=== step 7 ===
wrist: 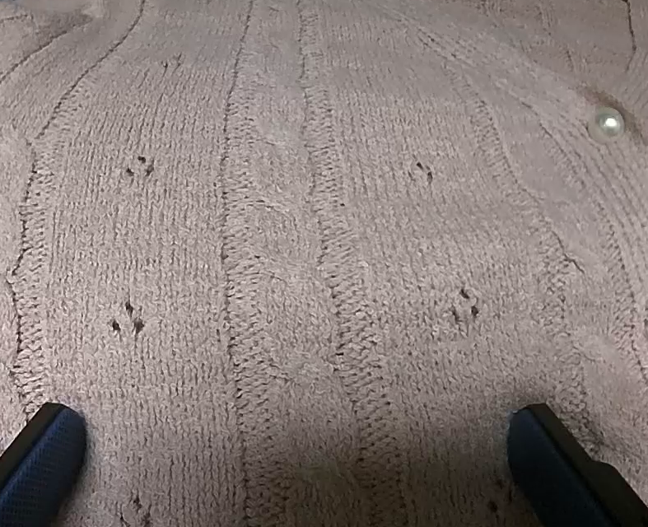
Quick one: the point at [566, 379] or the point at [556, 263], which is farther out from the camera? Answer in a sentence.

The point at [556, 263], it's more distant.

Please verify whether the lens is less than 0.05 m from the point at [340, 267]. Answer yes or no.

No

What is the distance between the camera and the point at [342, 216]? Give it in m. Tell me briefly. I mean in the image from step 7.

Approximately 0.11 m.

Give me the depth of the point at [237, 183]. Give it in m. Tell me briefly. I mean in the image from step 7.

Depth: 0.12 m.

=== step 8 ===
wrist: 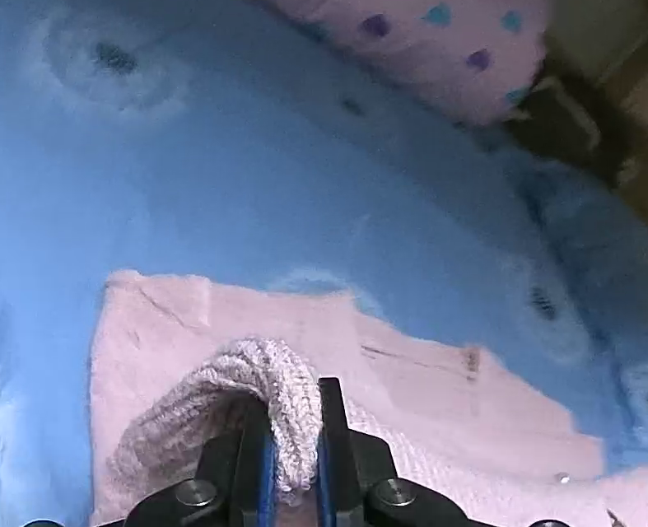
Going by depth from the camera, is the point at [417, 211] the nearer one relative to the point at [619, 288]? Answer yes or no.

Yes

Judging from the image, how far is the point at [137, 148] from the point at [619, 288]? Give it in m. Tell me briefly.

Just about 0.74 m.

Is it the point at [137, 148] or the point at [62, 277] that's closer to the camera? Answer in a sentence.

The point at [62, 277] is closer to the camera.

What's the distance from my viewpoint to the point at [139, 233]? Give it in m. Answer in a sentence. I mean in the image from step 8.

It's roughly 0.32 m from the lens.

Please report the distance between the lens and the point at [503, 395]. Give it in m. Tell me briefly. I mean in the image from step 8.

About 0.44 m.

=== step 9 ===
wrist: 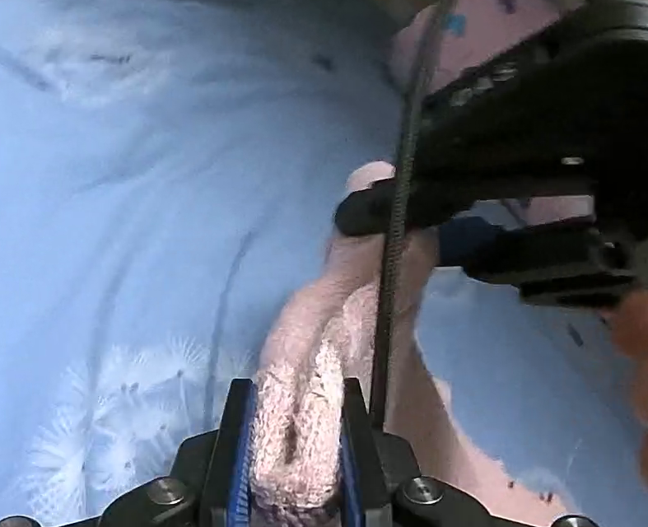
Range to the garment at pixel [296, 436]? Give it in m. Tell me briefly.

Depth: 0.11 m.

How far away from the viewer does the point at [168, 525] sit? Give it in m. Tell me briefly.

Somewhere near 0.07 m.

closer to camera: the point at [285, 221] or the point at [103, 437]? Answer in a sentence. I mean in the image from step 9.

The point at [103, 437] is nearer.

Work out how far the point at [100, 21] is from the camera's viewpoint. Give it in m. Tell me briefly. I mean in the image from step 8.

0.45 m or so.

